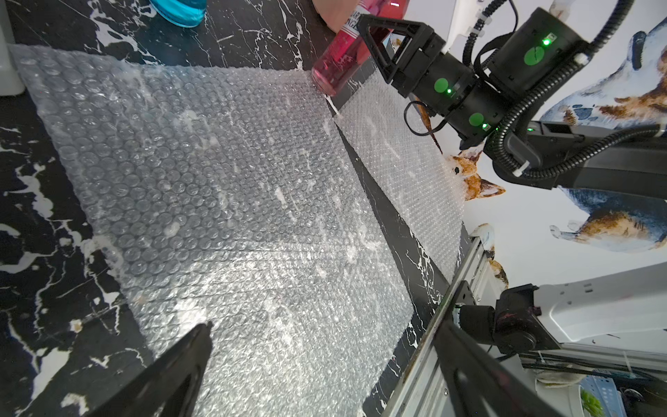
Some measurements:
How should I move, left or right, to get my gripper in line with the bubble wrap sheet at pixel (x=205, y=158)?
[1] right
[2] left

[2] left

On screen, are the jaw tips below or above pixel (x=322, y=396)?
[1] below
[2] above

[2] above

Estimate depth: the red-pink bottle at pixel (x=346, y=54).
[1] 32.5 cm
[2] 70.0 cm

[1] 32.5 cm

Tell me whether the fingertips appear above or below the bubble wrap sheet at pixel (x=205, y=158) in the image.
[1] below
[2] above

[1] below

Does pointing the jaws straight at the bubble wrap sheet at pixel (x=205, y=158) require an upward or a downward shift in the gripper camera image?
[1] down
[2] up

[2] up

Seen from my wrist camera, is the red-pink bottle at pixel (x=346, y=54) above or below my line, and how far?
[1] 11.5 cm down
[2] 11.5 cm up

[2] 11.5 cm up

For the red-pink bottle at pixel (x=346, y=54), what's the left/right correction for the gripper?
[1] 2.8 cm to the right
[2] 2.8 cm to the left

[1] 2.8 cm to the right

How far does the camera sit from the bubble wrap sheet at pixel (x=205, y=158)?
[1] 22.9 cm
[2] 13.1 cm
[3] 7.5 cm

[1] 22.9 cm

